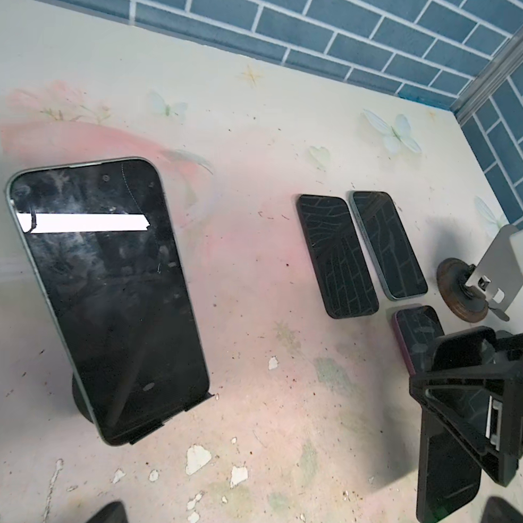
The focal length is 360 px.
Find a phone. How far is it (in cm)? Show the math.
Pixel: (90, 213)
Endpoints: (77, 164), (153, 430)
Size in pixels = sqrt((153 - 77)^2 + (430 - 164)^2) = 277 px
True size ≈ 14.7 cm
Depth = focal length * true size / size in pixels = 360 * 14.7 / 277 = 19.1 cm
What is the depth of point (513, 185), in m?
0.721
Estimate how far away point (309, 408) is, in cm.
33.6
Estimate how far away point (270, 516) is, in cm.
28.6
